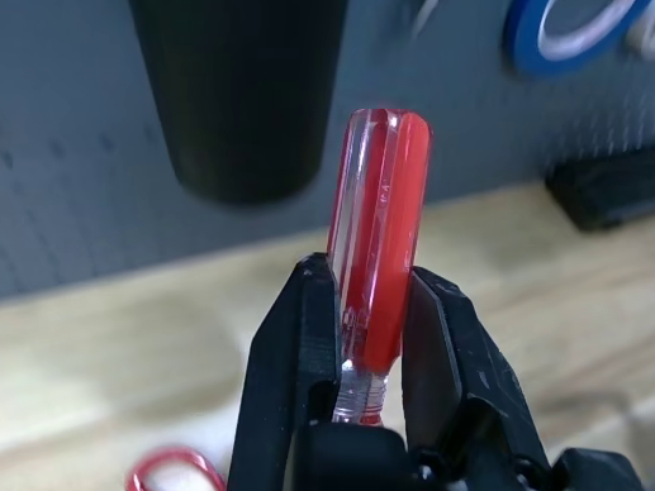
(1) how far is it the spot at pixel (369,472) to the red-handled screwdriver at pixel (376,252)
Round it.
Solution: 6 cm
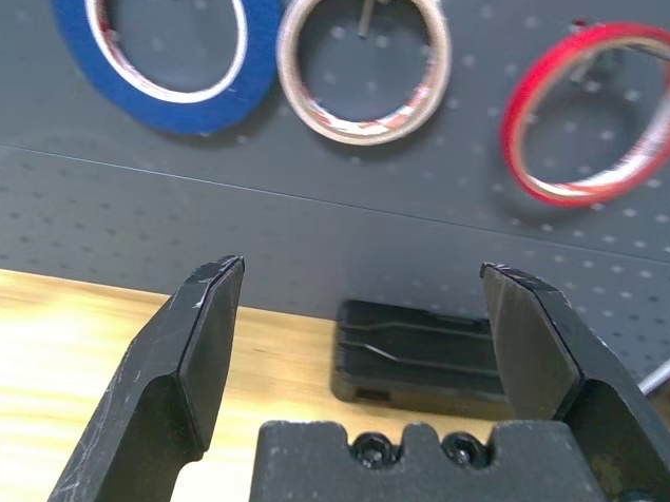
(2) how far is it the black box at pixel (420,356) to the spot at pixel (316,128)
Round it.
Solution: 20 cm
